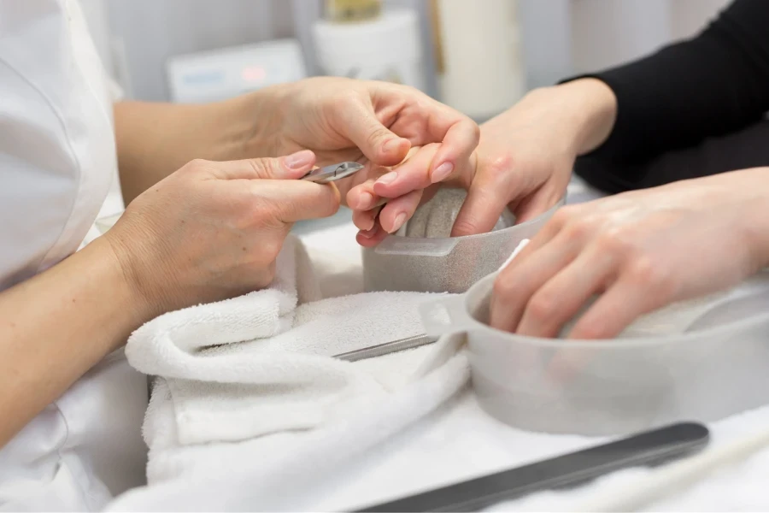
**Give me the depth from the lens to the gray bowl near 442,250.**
about 0.87 meters

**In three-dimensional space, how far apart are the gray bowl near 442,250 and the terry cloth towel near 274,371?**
about 0.17 meters

